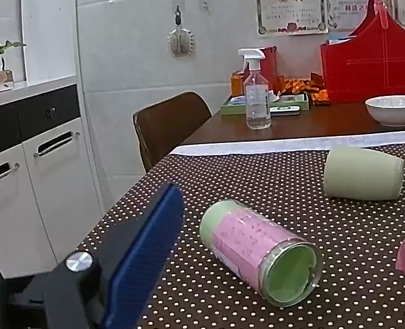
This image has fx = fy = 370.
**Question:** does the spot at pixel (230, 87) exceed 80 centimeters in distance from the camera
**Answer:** Yes.

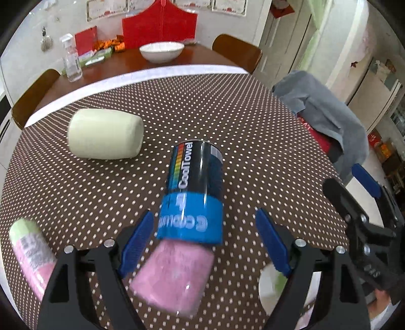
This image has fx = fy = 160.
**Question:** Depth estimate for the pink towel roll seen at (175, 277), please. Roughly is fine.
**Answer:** It's about 11 centimeters away.

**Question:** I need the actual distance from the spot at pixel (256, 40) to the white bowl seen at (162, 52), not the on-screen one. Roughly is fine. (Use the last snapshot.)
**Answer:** I'd say 109 centimeters.

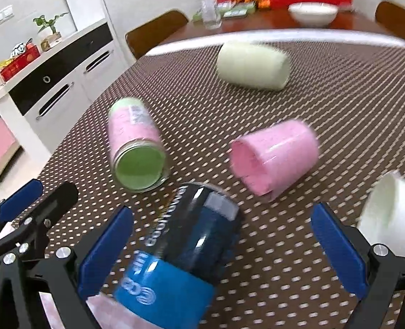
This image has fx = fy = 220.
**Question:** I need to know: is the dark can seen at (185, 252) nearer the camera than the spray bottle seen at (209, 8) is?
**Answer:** Yes.

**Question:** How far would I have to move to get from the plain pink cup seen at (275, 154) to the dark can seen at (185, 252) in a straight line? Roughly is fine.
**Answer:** Looks like 11 centimeters.

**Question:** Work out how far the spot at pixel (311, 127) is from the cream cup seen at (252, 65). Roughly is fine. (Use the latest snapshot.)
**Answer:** I get 13 centimeters.

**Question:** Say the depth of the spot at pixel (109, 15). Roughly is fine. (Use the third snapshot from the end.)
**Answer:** The spot at pixel (109, 15) sits about 151 centimeters away.

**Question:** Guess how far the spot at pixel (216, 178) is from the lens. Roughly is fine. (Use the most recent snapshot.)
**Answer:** Approximately 25 centimeters.

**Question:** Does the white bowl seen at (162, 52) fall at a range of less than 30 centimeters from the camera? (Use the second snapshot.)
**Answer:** No.

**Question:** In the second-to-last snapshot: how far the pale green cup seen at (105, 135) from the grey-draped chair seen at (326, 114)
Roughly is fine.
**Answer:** Roughly 69 centimeters in a straight line.

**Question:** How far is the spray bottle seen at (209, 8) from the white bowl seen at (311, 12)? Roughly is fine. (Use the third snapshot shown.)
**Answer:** Roughly 37 centimeters.

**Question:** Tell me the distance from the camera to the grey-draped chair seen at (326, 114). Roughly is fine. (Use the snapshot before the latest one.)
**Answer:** It's 44 centimeters away.

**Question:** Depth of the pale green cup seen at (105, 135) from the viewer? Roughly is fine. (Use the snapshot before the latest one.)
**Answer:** It's about 17 centimeters away.

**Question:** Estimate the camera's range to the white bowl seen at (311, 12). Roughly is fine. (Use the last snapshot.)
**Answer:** 49 centimeters from the camera.

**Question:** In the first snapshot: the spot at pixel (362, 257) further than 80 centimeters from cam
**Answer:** No.

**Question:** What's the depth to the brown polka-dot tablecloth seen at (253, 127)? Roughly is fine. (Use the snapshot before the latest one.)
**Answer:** It's about 30 centimeters away.

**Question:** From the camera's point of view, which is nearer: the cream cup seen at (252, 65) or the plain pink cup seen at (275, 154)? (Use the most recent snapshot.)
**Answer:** The plain pink cup is closest.

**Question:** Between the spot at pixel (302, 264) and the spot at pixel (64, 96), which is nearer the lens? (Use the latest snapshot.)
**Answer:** The spot at pixel (302, 264) sits closer.

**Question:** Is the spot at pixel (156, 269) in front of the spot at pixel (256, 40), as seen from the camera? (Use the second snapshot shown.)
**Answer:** Yes.

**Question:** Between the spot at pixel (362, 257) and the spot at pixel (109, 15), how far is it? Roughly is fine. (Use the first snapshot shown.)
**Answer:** Close to 148 centimeters.

